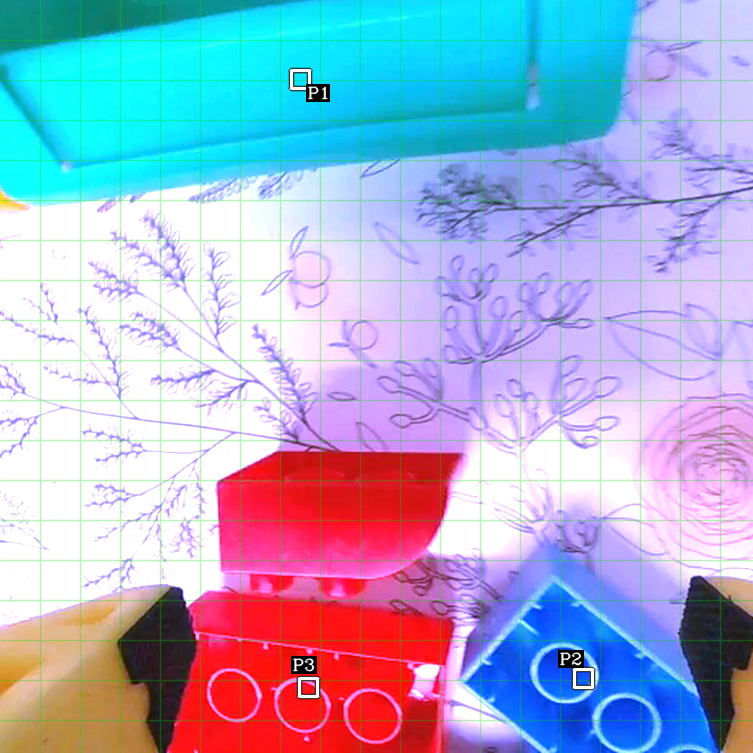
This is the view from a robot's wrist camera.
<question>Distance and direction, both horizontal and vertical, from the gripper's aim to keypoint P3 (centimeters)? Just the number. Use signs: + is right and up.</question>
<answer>(-2.9, -5.1)</answer>
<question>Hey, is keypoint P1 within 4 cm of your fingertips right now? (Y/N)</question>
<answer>N</answer>
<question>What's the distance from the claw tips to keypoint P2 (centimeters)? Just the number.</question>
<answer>5.3</answer>
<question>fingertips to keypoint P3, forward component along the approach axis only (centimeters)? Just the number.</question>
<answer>2.6</answer>
